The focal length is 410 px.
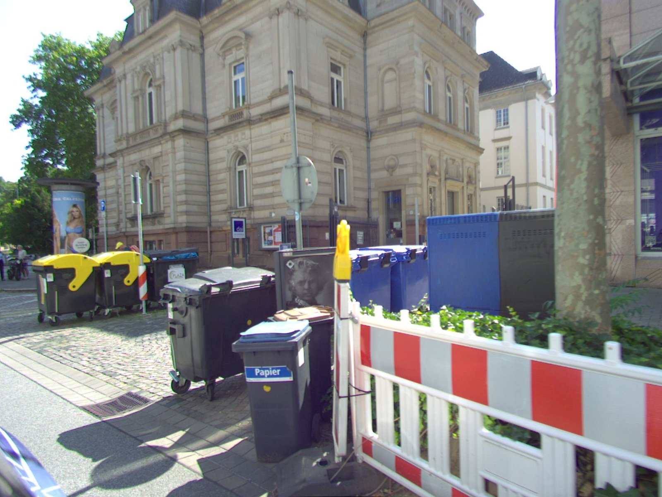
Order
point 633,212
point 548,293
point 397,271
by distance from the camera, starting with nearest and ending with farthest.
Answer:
point 548,293 → point 397,271 → point 633,212

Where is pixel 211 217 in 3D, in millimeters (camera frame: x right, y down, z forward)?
(-6026, -1535, 21132)

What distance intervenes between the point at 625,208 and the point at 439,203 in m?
12.8

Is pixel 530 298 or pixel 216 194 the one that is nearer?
pixel 530 298

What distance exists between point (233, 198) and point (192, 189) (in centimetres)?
222

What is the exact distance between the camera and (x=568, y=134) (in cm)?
248

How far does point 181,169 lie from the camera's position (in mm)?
20456

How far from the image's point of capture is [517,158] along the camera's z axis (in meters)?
37.8

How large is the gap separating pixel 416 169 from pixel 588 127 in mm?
17770

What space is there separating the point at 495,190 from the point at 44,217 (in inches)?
2128

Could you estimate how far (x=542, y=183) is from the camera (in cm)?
3870

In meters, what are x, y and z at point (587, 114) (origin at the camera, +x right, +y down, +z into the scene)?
(1.51, -0.77, 2.38)

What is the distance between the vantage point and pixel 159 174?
2150 centimetres

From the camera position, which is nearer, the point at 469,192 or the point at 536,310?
the point at 536,310

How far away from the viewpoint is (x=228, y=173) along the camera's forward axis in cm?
2004

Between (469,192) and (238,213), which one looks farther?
(469,192)

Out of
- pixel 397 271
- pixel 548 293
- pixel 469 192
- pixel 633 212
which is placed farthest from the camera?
pixel 469 192

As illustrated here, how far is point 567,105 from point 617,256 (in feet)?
3.07

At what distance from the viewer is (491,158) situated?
39.4m

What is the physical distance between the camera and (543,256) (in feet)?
15.7

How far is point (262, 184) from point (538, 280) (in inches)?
594

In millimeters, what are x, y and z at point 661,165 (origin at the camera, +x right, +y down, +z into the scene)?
(7385, -1799, 8972)

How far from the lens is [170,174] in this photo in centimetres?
2068
